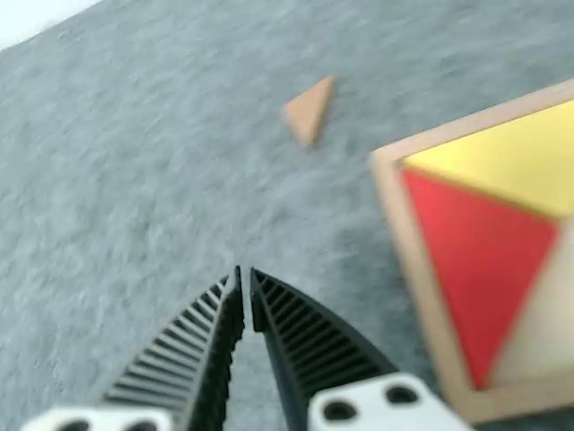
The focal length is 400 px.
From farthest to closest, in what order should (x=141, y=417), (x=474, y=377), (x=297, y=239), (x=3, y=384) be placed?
(x=3, y=384), (x=297, y=239), (x=474, y=377), (x=141, y=417)

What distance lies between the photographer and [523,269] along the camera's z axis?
16.0 cm

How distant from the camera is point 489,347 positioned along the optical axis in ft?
0.50

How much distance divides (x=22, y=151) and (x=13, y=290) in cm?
12.3

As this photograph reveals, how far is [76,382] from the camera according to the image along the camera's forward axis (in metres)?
0.22

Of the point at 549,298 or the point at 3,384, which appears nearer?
the point at 549,298

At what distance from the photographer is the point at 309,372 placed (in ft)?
0.28

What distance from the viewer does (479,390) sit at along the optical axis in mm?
150

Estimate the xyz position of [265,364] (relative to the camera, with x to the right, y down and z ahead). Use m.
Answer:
(-0.009, 0.068, 0.189)

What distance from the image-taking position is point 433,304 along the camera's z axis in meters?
0.17

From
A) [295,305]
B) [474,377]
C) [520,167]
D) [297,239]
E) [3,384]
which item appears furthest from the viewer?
[3,384]

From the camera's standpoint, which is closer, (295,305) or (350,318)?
(295,305)

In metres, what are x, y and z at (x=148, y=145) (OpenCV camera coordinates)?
(-0.093, -0.049, 0.275)

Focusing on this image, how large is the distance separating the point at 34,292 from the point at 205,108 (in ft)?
0.53

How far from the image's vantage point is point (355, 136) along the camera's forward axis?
0.22 meters

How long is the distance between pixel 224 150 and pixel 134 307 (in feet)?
0.34

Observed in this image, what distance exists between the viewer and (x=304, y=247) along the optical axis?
203 mm

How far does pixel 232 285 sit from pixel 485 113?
0.15 meters

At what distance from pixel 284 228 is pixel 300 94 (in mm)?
80

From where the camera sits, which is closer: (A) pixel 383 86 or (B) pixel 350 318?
(B) pixel 350 318

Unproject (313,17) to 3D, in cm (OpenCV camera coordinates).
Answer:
(1.8, -13.2, 26.7)

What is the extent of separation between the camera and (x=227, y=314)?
0.353 feet

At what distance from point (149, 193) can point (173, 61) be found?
109 millimetres
